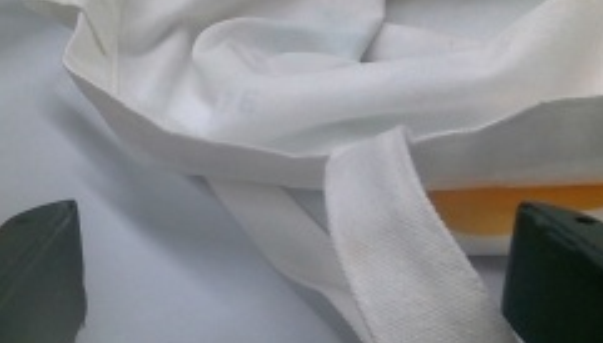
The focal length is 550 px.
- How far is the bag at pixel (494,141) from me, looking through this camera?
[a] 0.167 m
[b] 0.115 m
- [a]
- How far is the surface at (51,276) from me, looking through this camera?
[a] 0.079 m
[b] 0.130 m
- [a]
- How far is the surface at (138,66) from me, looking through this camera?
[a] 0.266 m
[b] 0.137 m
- [a]
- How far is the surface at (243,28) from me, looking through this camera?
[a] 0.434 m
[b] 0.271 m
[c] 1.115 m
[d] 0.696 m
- [b]
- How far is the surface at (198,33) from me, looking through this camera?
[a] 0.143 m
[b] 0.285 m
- [b]
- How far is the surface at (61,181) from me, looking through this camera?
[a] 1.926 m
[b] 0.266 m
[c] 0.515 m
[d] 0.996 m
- [b]
